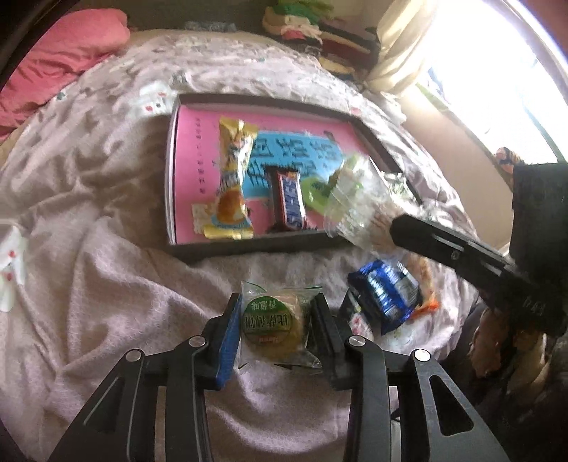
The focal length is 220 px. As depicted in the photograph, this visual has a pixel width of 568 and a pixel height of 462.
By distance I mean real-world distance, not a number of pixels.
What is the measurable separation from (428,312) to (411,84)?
66.77 inches

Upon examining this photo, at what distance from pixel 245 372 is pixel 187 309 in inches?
2.18

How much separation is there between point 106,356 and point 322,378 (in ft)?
0.49

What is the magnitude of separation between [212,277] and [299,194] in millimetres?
106

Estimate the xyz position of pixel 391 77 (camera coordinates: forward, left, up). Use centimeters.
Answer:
(115.1, -85.3, 126.8)

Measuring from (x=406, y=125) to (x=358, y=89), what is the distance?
499 mm

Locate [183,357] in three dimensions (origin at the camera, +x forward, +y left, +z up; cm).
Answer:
(6.6, 3.5, -4.1)

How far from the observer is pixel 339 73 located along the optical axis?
1290mm

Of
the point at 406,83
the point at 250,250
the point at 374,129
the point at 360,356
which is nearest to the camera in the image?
the point at 360,356

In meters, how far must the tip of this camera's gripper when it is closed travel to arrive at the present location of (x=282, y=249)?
0.05

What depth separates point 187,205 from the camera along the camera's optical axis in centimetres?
17.3

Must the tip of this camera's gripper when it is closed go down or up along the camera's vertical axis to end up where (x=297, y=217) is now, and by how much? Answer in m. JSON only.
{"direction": "up", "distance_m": 0.056}

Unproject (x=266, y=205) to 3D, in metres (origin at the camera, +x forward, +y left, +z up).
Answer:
(0.200, 0.012, 0.035)

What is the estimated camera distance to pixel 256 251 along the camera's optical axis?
0.16 m

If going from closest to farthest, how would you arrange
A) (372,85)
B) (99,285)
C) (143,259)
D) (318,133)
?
1. (99,285)
2. (143,259)
3. (318,133)
4. (372,85)

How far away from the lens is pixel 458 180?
3.833 ft

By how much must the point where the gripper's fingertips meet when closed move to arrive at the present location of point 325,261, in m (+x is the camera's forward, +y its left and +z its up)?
(0.054, -0.039, 0.019)

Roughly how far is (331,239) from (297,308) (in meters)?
0.09

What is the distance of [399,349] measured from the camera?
0.17 m

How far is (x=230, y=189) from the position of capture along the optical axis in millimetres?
158

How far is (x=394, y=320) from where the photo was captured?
6.75 inches

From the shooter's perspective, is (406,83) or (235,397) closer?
(235,397)

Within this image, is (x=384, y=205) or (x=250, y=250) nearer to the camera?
(x=384, y=205)

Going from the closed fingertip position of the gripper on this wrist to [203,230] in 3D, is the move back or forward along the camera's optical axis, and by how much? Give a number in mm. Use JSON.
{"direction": "forward", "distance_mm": 37}

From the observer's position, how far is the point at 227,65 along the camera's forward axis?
0.41 metres

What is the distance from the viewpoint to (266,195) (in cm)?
20.6
